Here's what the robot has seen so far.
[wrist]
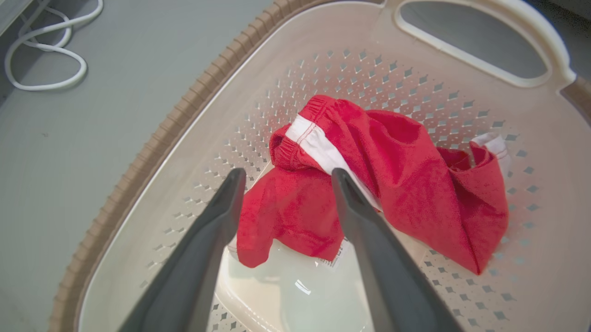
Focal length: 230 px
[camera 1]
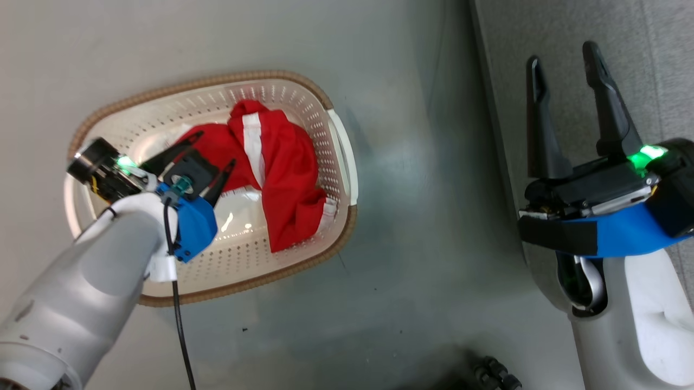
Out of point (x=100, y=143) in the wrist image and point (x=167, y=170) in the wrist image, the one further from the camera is point (x=100, y=143) in the wrist image.
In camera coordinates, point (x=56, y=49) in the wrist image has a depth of 0.335 metres.
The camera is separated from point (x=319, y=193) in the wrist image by 0.186 metres.
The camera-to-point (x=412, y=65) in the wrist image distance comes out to 0.169 metres.
